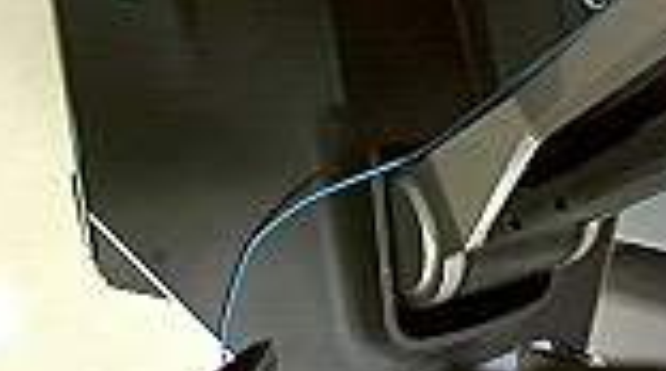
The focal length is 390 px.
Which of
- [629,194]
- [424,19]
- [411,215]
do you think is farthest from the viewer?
[424,19]

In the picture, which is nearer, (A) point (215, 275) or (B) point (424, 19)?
(A) point (215, 275)

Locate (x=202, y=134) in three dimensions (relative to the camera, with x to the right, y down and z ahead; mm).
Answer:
(-108, -42, 321)

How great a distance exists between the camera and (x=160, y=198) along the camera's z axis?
30.7cm

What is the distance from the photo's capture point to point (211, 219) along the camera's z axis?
12.39 inches

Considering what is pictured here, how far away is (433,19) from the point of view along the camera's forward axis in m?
0.457

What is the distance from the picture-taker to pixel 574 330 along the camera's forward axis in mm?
458

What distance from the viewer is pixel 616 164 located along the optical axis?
0.630 feet

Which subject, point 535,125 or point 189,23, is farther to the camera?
point 189,23

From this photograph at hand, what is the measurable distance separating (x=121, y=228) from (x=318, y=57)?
8.66 inches

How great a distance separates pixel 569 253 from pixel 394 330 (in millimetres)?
172

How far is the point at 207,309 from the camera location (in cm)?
30.9

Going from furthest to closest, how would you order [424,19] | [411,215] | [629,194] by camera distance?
[424,19]
[411,215]
[629,194]

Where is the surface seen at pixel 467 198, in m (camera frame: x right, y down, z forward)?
(0.096, 0.009, 0.277)

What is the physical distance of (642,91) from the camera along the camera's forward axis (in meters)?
0.188

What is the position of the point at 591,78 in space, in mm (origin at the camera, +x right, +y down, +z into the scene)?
(126, -52, 190)

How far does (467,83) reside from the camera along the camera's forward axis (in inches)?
17.91

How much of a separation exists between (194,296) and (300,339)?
9.7 centimetres

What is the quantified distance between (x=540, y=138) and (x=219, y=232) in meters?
0.241

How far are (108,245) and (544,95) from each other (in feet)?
1.041

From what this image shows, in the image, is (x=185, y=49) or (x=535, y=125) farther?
(x=185, y=49)

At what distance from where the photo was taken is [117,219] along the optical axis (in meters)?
0.296

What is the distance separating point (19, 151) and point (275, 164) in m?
0.433
